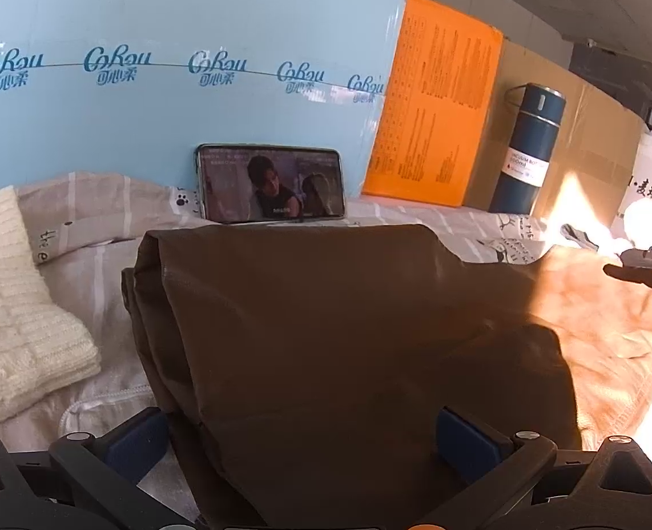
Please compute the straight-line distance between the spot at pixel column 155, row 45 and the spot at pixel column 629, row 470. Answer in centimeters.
roughly 36.4 centimeters
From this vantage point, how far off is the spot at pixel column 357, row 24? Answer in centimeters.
roughly 38.2 centimeters
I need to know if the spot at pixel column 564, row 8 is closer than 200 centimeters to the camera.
nope
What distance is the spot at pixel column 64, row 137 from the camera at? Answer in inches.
roughly 10.7 inches
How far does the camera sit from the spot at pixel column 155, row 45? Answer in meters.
roughly 0.283 meters
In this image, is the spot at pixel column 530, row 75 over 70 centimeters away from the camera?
nope
